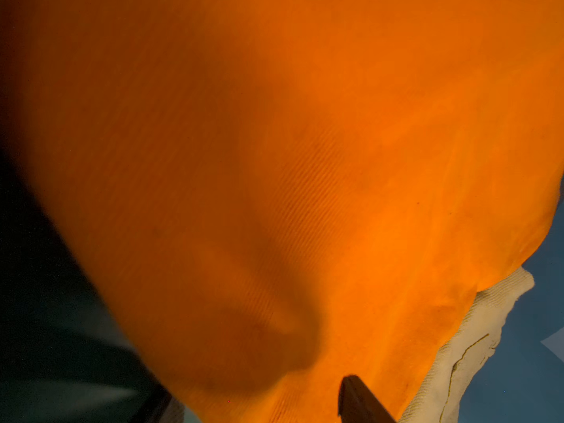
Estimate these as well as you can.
<question>Depth-wise, the spot at pixel column 399, row 341 or the spot at pixel column 511, row 75: which comes first?</question>
<answer>It looks like the spot at pixel column 511, row 75 is nearer.</answer>
<question>Which has the larger depth value, the spot at pixel column 548, row 25 or the spot at pixel column 546, row 307?</question>
<answer>The spot at pixel column 546, row 307, I'd say.</answer>
<question>If I'm looking through this camera, how far away is the spot at pixel column 323, row 115?</question>
<answer>65 millimetres.</answer>
<question>What is the depth value of the spot at pixel column 453, row 55?</question>
<answer>Around 84 millimetres.</answer>
<question>Say the depth of the spot at pixel column 475, row 211.</question>
<answer>About 162 millimetres from the camera.</answer>
